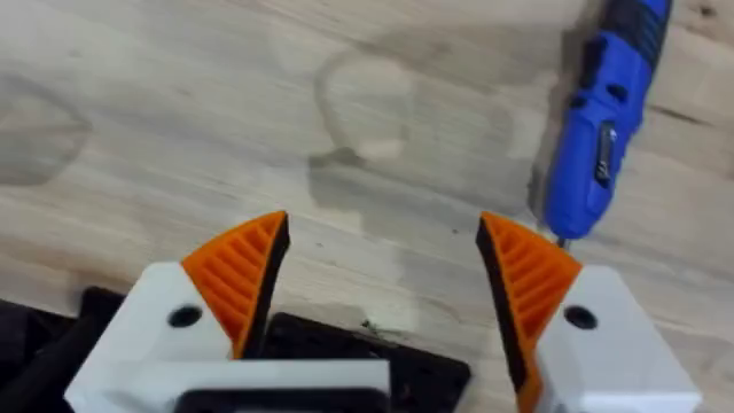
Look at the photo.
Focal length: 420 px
Operator: From the camera, how far is point (10, 101), in centimeters? Round it.
Robot: Approx. 32 centimetres
Operator: How far off is the screwdriver at (602, 126) from whoever took this picture, in centimeters? Round it.
Robot: Approx. 28 centimetres
Operator: Which is farther out, point (142, 302) or point (406, 150)?
Robot: Point (406, 150)
Operator: Tell me the distance from the viewpoint to point (711, 233). (Unit: centimeters) Round it.
Robot: Approx. 34 centimetres
Operator: How far away from the viewer does point (451, 254) sit, in centimeters? Round it.
Robot: Approx. 35 centimetres
Operator: How far from the screwdriver at (602, 126) is point (351, 119), in centimeters? Round it.
Robot: Approx. 17 centimetres
Operator: For the log: distance between point (451, 254) and point (406, 150), in centimeters? Round it.
Robot: Approx. 10 centimetres
